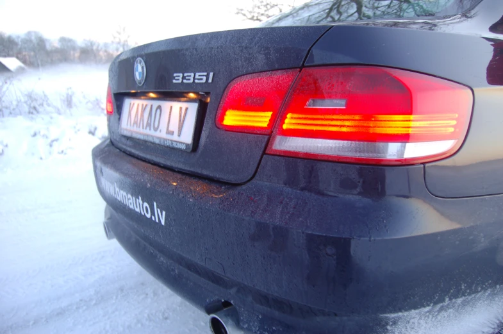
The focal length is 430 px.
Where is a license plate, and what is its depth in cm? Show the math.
Location: (160, 122)
Endpoints: (121, 115), (195, 127)
Size in pixels = √((195 − 121)² + (127 − 115)²) = 75 px
True size ≈ 32.9 cm
Distance from the camera = focal length × true size ÷ size in pixels = 430 × 32.9 ÷ 75 = 188.6 cm
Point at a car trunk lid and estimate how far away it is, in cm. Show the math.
Location: (209, 95)
Endpoints: (118, 147), (324, 25)
Size in pixels = √((324 − 118)² + (147 − 25)²) = 239 px
True size ≈ 91.0 cm
Distance from the camera = focal length × true size ÷ size in pixels = 430 × 91.0 ÷ 239 = 163.7 cm
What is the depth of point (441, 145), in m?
1.378
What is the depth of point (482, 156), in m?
1.444
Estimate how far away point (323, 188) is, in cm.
138.0
